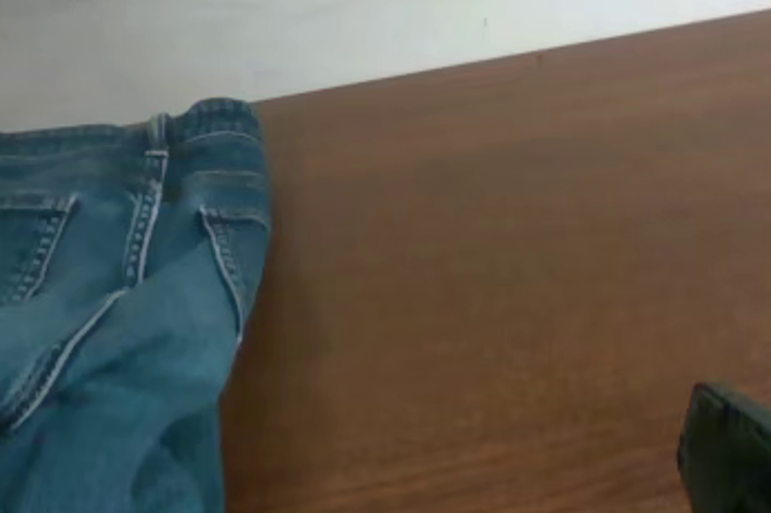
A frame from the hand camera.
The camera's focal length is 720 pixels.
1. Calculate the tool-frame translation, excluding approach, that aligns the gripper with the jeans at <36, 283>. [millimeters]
146 to the left, 132 down
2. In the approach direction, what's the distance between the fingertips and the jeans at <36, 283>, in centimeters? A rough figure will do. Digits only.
22
